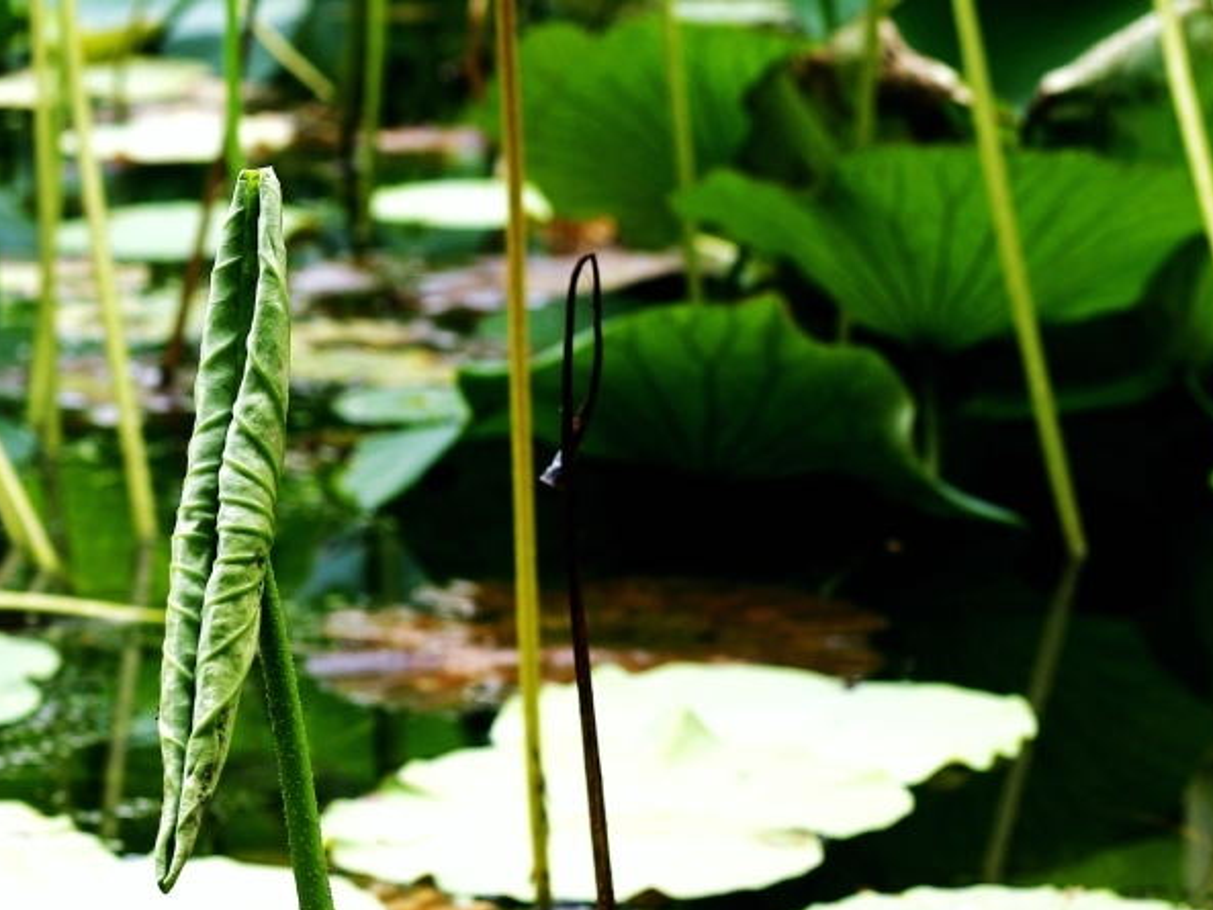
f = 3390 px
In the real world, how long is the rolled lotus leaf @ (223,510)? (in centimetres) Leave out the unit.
24.0
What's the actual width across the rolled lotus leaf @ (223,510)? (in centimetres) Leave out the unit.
3.1
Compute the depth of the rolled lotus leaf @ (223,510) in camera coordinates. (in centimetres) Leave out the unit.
112.1
